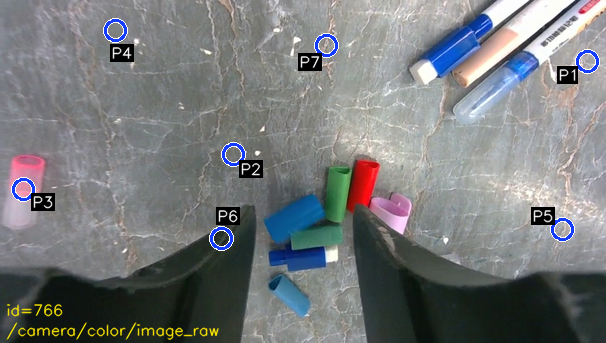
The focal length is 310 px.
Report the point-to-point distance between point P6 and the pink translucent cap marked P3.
12.9 cm
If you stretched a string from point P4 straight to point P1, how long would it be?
23.8 cm
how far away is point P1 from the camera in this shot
16.3 cm
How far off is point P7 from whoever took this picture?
15.0 cm
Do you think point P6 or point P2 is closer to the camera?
point P6
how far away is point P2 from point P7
7.4 cm
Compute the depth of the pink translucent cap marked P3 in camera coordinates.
15.4 cm
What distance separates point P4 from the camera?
14.1 cm
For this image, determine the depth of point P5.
20.3 cm
